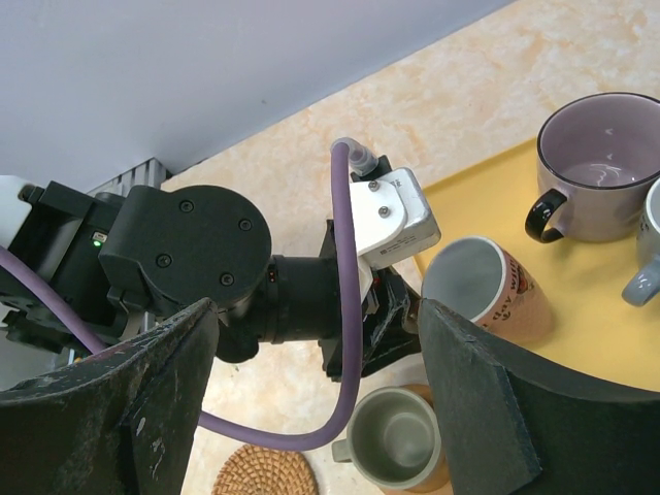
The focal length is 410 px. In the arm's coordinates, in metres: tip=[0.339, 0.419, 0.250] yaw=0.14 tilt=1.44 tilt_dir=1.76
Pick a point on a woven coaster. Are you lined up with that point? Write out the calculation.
Woven coaster: at (255, 469)
Spot straight below the gripper: (409, 399)
Offset right in the image ≈ -0.156 m
Offset up in the image ≈ -0.038 m
Image right, in the arm's axes = (cos(yaw), sin(yaw)) = (cos(0.14), sin(0.14)) = (0.990, 0.140)
Image up, in the arm's axes = (-sin(yaw), cos(yaw)) = (-0.140, 0.990)
Move = offset right × image right + offset up × image up = -0.156 × (0.990, 0.140) + (-0.038) × (-0.140, 0.990) = (-0.149, -0.059) m
Goal = tip + move = (0.339, 0.419) + (-0.149, -0.059) = (0.190, 0.360) m
Distance to move = √((-0.149)² + (-0.059)²) = 0.160 m
Lined up (within 0.02 m)? 0.160 ≥ 0.02, so no
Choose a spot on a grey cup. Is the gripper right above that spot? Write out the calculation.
Grey cup: at (599, 143)
Spot straight below the gripper: (409, 399)
Offset right in the image ≈ 0.179 m
Offset up in the image ≈ 0.188 m
Image right, in the arm's axes = (cos(yaw), sin(yaw)) = (cos(0.14), sin(0.14)) = (0.990, 0.140)
Image up, in the arm's axes = (-sin(yaw), cos(yaw)) = (-0.140, 0.990)
Move = offset right × image right + offset up × image up = 0.179 × (0.990, 0.140) + 0.188 × (-0.140, 0.990) = (0.151, 0.211) m
Goal = tip + move = (0.339, 0.419) + (0.151, 0.211) = (0.490, 0.630) m
Distance to move = √(0.151² + 0.211²) = 0.259 m
Lined up (within 0.02 m)? 0.259 ≥ 0.02, so no
